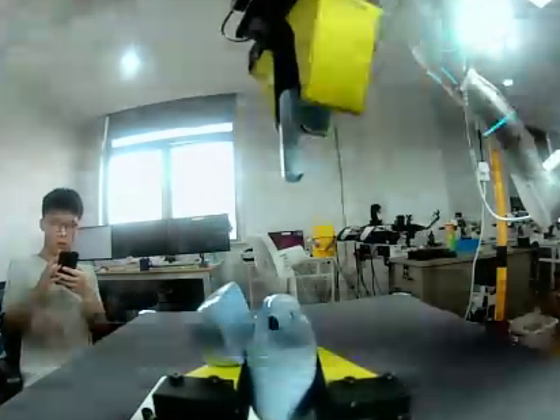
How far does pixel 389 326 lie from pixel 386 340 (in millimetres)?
68

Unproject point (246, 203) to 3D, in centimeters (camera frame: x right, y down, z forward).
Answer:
(-32.6, -6.9, 279.9)

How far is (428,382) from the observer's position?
239 millimetres

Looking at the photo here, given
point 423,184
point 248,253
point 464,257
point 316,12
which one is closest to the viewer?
point 316,12

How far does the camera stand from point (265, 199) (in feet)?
9.199

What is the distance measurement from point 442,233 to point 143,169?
317.3cm

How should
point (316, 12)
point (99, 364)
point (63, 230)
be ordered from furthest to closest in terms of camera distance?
point (63, 230) > point (99, 364) > point (316, 12)

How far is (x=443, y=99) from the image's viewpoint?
2.942 meters

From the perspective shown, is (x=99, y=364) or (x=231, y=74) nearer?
(x=99, y=364)

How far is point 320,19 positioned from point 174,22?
8.047 ft

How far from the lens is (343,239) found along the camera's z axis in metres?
2.081

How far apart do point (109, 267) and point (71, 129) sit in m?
1.705

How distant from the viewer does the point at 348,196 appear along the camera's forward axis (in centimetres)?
280.9

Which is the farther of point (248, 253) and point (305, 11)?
point (248, 253)

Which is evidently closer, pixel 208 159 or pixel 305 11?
pixel 305 11

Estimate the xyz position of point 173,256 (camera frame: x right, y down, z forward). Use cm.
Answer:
(-93.9, 39.1, 237.0)

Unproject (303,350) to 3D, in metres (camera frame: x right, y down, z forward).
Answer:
(0.009, 0.050, 0.094)

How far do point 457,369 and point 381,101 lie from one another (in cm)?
315.7

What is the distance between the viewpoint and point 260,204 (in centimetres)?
279.8

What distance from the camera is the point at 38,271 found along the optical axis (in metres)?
0.732

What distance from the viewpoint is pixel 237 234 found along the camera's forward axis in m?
2.759

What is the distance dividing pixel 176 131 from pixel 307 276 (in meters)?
2.035

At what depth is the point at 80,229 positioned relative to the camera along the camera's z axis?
2337 mm
